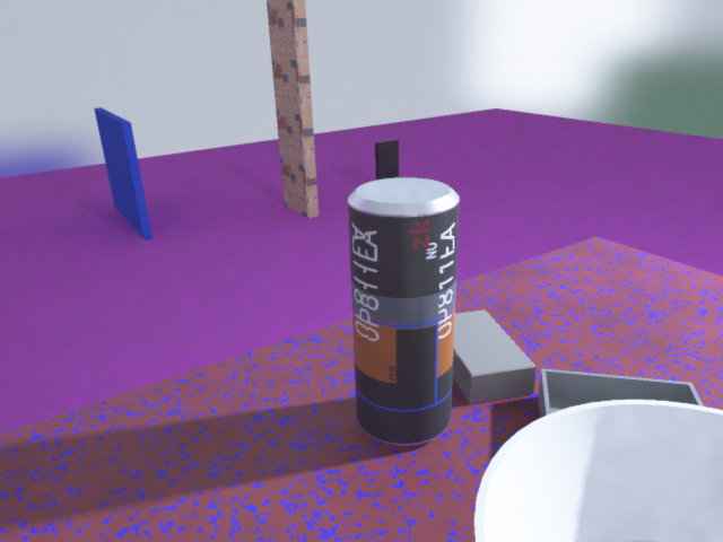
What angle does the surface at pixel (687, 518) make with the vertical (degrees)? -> 34 deg
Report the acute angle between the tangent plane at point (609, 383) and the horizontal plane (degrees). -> 89 deg
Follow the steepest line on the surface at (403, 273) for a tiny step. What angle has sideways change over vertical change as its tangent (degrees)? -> 0 deg
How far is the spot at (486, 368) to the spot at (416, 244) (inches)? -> 5 inches
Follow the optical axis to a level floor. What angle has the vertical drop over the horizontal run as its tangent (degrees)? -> 23 deg
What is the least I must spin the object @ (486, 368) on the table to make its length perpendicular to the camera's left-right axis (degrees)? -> 11 deg
